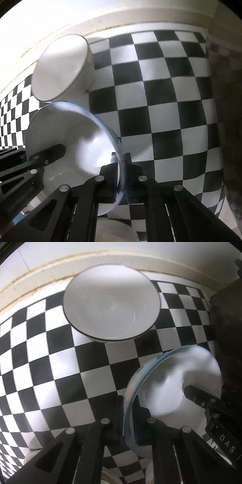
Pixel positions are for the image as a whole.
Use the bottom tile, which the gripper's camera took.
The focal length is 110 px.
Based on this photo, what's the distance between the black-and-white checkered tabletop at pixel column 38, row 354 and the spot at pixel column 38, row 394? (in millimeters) 74
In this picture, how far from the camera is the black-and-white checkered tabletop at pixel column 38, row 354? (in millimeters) 169
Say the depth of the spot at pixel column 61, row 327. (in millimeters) 178
